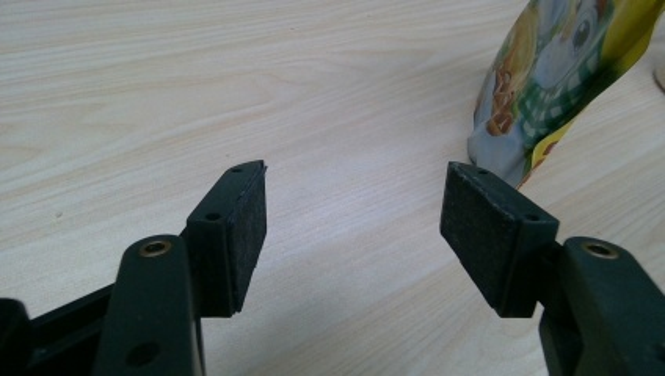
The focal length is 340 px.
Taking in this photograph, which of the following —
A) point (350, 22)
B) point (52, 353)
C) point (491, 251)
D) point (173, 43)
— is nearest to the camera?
point (52, 353)

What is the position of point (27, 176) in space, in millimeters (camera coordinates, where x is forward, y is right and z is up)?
(147, -133, 5)

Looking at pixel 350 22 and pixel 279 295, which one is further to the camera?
pixel 350 22

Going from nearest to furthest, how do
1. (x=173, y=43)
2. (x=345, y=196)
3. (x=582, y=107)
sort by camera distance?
(x=582, y=107) < (x=345, y=196) < (x=173, y=43)

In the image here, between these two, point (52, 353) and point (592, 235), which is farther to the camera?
point (592, 235)

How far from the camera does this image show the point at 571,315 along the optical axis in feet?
0.23

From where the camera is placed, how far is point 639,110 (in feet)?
0.78

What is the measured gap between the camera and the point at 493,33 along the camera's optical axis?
0.27 meters

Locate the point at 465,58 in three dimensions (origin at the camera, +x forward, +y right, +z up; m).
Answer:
(0.245, 0.097, 0.093)

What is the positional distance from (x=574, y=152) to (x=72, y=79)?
29.0 cm

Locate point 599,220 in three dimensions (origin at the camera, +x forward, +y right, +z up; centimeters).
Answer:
(17.6, 14.1, -1.7)

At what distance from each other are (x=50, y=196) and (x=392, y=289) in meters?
0.15

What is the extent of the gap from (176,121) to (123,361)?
0.15m

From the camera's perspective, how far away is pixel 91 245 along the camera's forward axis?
0.442 feet

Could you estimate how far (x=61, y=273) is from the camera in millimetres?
127

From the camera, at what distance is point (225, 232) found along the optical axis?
0.07m

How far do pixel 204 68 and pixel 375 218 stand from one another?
136mm

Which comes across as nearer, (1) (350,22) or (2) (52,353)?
(2) (52,353)

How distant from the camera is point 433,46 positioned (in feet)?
0.81

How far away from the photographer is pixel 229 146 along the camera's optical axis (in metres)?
0.17

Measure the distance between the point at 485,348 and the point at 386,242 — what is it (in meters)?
0.06

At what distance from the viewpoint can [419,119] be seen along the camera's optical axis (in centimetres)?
20.1

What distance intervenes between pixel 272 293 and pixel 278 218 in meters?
0.03
